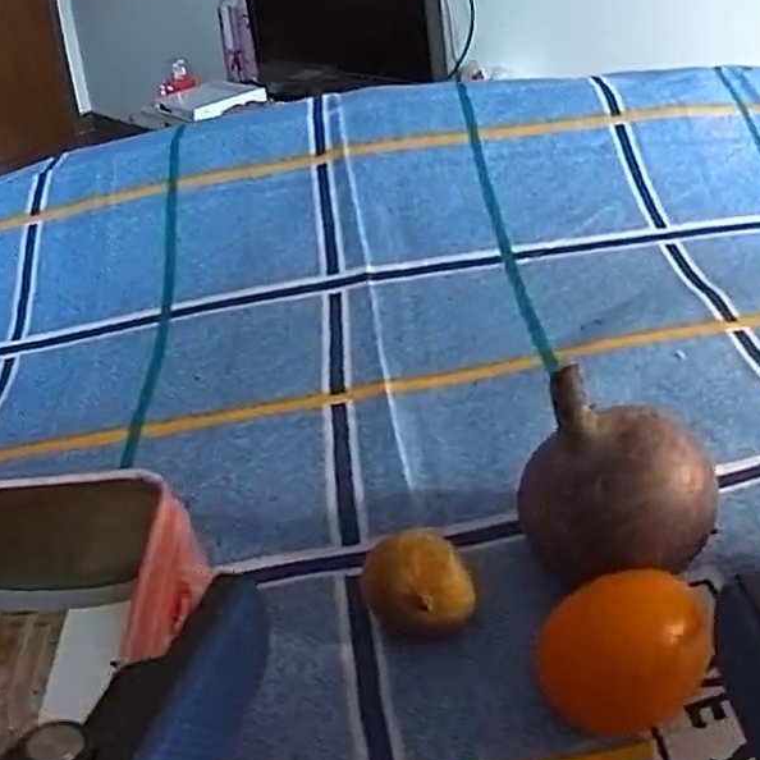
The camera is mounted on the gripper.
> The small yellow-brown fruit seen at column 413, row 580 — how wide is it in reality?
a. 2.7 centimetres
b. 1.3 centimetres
a
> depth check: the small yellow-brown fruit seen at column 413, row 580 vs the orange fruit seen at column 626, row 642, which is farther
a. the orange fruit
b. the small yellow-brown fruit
b
